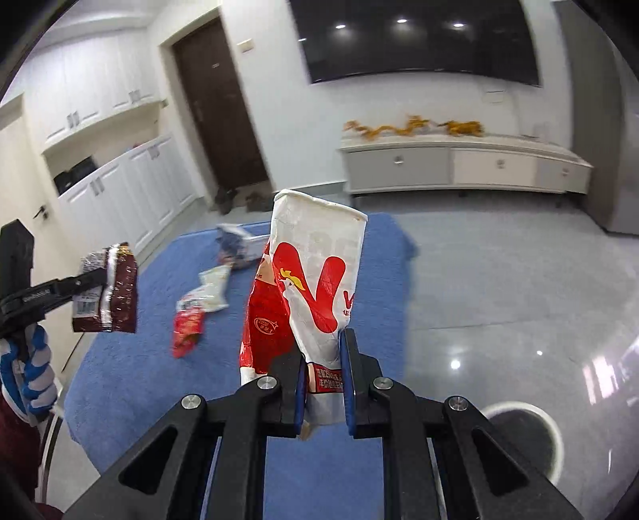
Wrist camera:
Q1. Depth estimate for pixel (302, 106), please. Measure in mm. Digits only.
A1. 1337

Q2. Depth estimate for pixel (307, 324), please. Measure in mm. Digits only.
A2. 109

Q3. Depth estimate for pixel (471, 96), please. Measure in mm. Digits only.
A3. 1038

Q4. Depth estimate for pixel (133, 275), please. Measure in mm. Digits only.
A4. 210

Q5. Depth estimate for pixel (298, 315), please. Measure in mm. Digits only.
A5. 109

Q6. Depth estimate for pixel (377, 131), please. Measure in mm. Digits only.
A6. 1266

